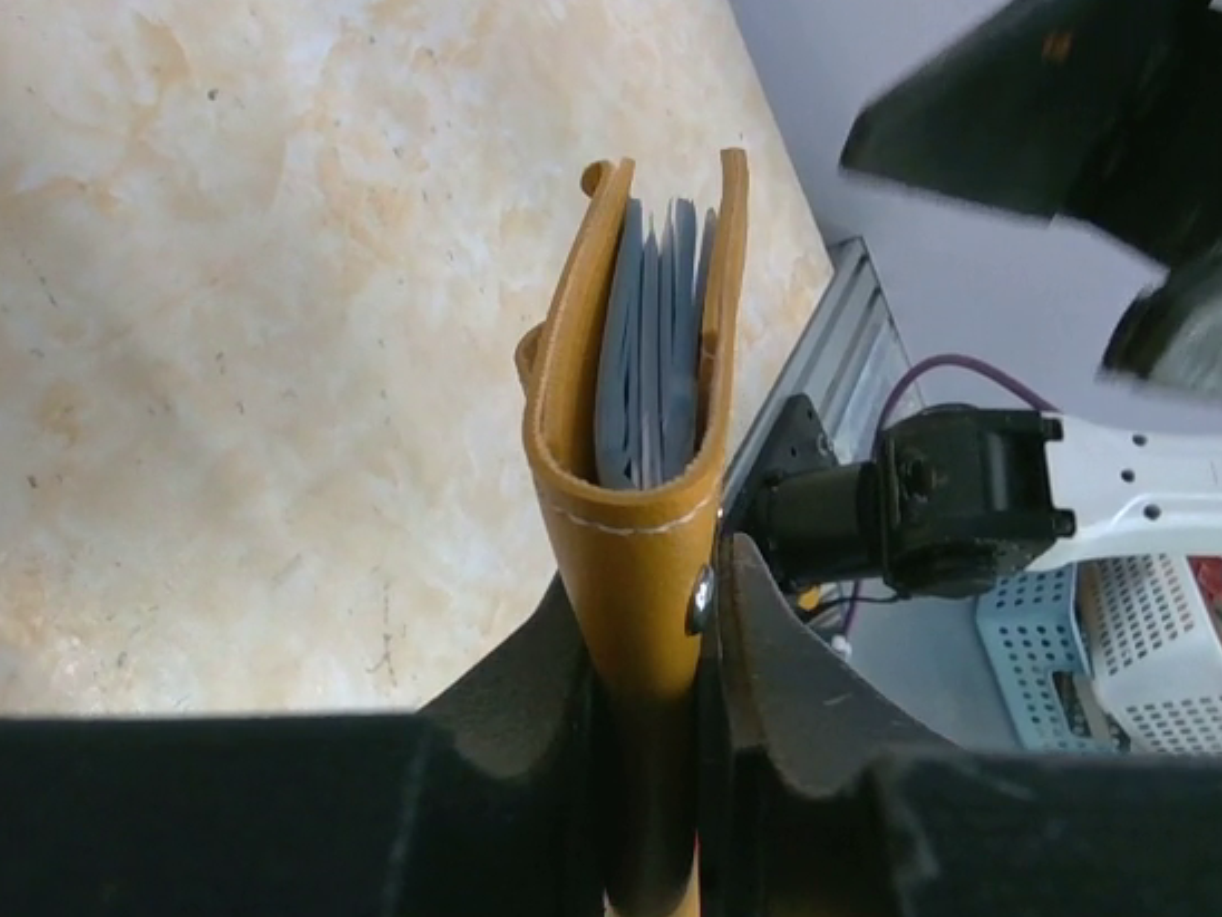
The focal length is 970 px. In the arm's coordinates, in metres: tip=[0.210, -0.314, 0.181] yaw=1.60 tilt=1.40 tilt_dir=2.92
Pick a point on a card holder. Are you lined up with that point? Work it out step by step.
Card holder: pixel (629, 536)
Where the gripper would land, going straight down: (110, 658)
Gap right in the picture ≈ -0.057 m, ignoring height (the point only appears right of the landing spot because of the viewpoint)
Gap up in the picture ≈ -0.017 m, ignoring height (the point only appears above the landing spot because of the viewpoint)
Picture right, in the arm's axes = (cos(yaw), sin(yaw)) = (cos(1.60), sin(1.60)) = (-0.029, 1.000)
Picture up, in the arm's axes = (-sin(yaw), cos(yaw)) = (-1.000, -0.029)
Move = gap right · picture right + gap up · picture up = -0.057 · (-0.029, 1.000) + (-0.017) · (-1.000, -0.029) = (0.019, -0.057) m
New position = tip + move = (0.210, -0.314) + (0.019, -0.057) = (0.229, -0.371) m
Length of the move = √(0.019² + (-0.057)²) = 0.060 m
Lined up (within 0.02 m)? 0.060 ≥ 0.02, so no
